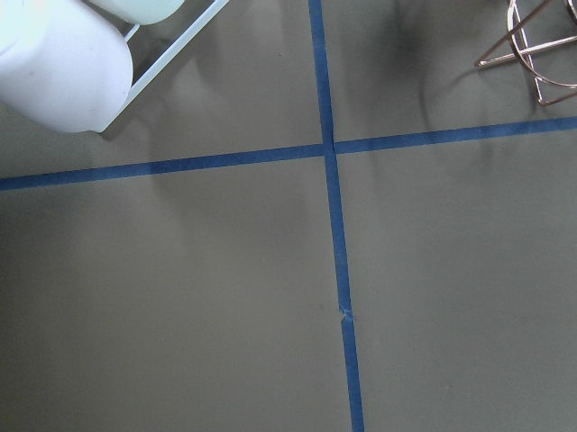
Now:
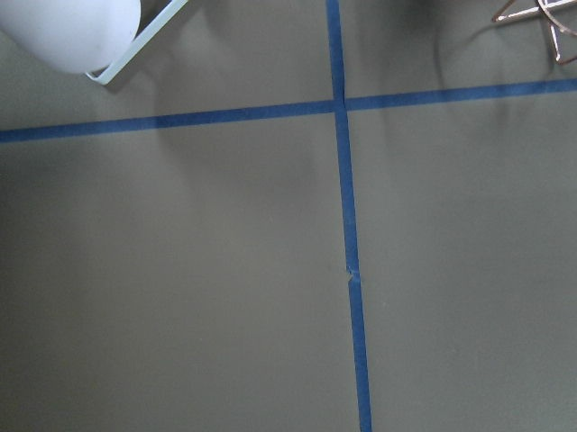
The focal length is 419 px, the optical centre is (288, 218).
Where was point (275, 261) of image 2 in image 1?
[269, 301]
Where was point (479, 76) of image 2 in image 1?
[463, 118]
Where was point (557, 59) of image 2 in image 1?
[539, 101]
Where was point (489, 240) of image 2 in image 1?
[479, 277]
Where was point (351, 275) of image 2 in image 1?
[343, 315]
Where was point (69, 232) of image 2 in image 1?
[67, 276]
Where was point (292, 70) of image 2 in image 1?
[282, 116]
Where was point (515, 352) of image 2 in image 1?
[508, 387]
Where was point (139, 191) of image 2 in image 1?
[134, 235]
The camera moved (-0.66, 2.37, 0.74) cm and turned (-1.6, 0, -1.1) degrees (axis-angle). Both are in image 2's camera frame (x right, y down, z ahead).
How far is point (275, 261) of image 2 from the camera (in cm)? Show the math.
Same point in image 1: (269, 301)
Lens distortion: small
With the camera's turn undone = (269, 301) rotated by (1.6, 0, 1.1) degrees = (268, 289)
Parallax in y = 289 − 261 = 28 px
Pixels from centre = 289 − 218 = 71 px
Depth = (focal length × move down − pixels from centre × move ahead) ÷ parallax = (419 × 2.37 − 71 × 0.74) ÷ 28 = (993.03 − 52.54) ÷ 28 = 940.49 ÷ 28 = 33.6 cm
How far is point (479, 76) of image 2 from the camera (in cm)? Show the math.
Same point in image 1: (463, 118)
Lens distortion: small
With the camera's turn undone = (463, 118) rotated by (1.6, 0, 1.1) degrees = (466, 109)
Parallax in y = 109 − 76 = 33 px
Pixels from centre = 109 − 218 = -109 px
Depth = (focal length × move down − pixels from centre × move ahead) ÷ parallax = (419 × 2.37 − (-109) × 0.74) ÷ 33 = (993.03 − (-80.66)) ÷ 33 = 1073.69 ÷ 33 = 32.5 cm
